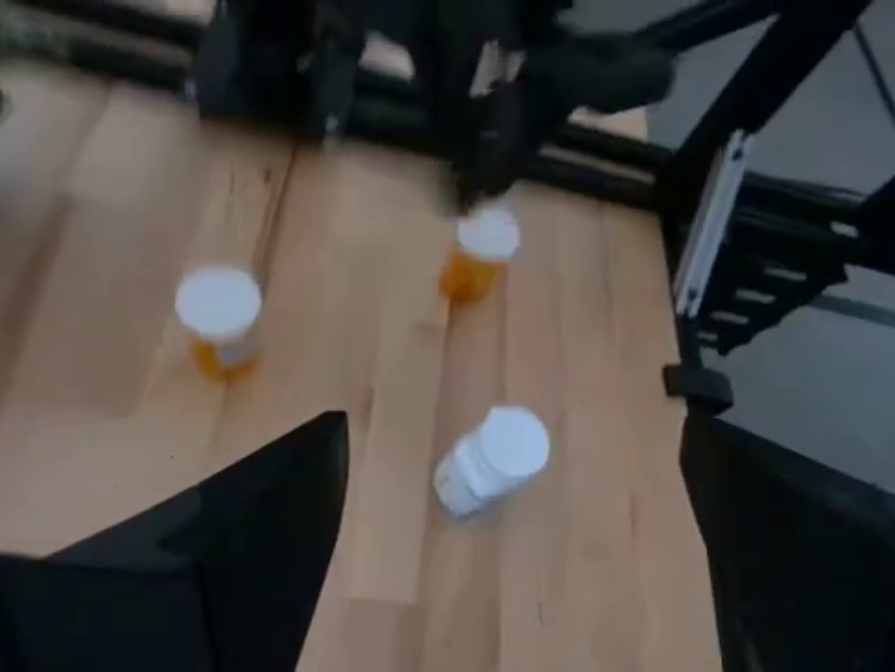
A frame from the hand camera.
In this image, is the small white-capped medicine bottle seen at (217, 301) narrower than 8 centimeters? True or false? True.
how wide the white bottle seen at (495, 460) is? 3.9 centimeters.
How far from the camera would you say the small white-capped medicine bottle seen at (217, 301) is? 33.2 centimeters.
